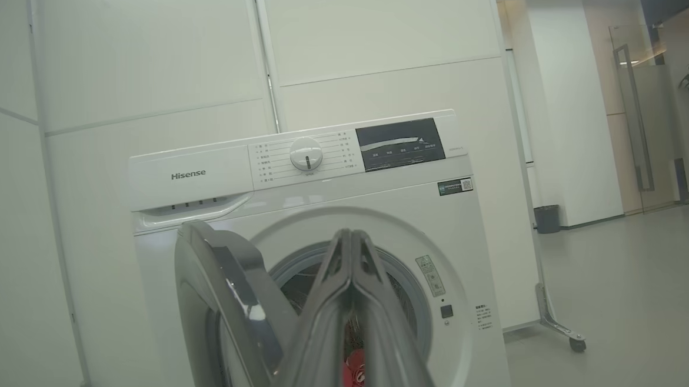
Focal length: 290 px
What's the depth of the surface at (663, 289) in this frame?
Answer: 120.1 cm
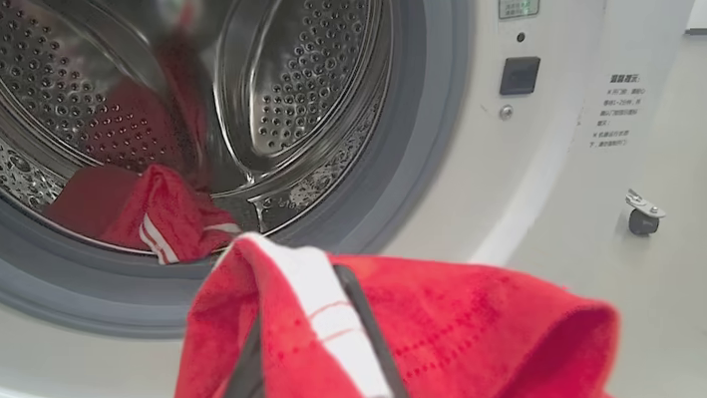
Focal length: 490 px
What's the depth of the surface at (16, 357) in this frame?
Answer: 26.4 cm
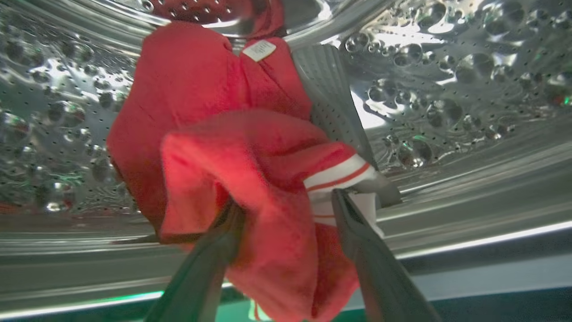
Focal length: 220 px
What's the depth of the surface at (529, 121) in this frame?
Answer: 19.1 cm
